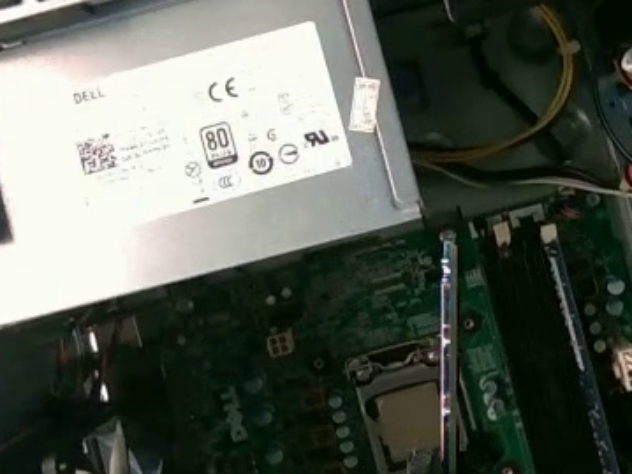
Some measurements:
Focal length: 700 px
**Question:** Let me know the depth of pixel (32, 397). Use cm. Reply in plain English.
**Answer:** Somewhere near 25.3 cm.

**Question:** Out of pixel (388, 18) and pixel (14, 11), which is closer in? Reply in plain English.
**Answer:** Pixel (14, 11) is closer.

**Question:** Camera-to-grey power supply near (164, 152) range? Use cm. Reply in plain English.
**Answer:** Close to 20.4 cm.

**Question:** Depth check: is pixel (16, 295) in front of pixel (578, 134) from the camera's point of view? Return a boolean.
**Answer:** true

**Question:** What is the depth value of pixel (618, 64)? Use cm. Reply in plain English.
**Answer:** It's about 28.3 cm away.

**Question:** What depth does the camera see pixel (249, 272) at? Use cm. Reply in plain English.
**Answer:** Roughly 34.9 cm.

